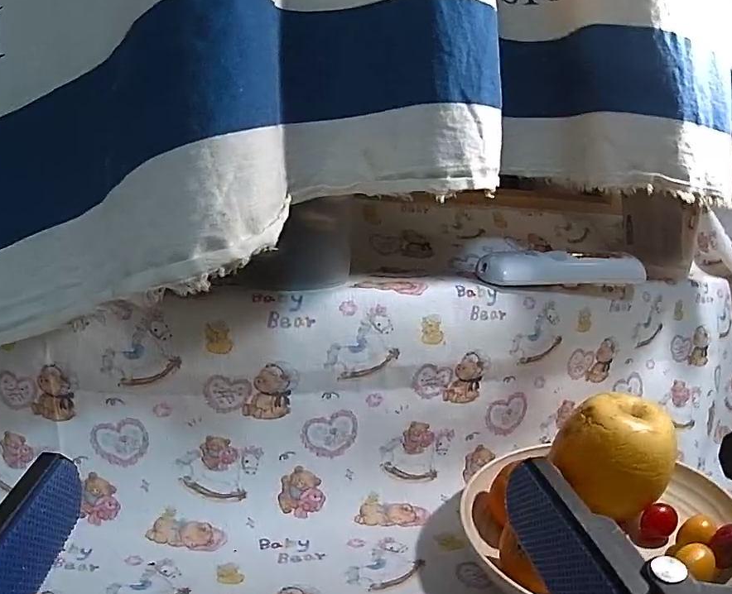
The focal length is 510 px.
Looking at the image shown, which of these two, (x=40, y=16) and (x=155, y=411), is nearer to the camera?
(x=40, y=16)

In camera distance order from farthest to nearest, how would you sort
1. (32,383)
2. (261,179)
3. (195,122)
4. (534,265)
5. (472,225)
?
(472,225), (534,265), (32,383), (261,179), (195,122)

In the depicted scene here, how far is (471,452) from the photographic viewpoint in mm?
351

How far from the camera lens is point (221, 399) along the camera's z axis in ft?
0.946

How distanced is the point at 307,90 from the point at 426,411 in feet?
0.701

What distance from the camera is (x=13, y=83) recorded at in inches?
7.11

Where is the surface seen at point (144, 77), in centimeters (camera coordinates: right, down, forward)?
(-8.1, -8.4, 16.6)

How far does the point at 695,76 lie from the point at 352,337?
317 millimetres

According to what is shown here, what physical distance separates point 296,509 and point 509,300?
0.197 m

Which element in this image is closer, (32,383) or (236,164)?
(236,164)

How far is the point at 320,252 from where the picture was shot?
313 millimetres

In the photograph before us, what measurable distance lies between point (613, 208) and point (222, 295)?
449 millimetres

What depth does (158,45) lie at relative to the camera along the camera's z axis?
162 millimetres

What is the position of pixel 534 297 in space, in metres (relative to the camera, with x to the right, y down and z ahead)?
(0.119, 0.000, 0.346)

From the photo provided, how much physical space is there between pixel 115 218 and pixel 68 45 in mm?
93

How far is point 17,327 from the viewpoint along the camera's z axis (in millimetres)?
189

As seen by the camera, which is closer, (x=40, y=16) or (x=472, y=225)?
(x=40, y=16)

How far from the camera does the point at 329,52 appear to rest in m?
0.247

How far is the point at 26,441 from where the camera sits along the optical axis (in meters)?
0.253

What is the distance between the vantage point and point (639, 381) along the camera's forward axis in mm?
399

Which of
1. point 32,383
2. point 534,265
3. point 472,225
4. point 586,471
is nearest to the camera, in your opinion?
point 32,383

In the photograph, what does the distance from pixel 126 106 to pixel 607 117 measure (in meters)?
0.300

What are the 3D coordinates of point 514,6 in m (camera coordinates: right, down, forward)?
(0.128, -0.234, 0.354)
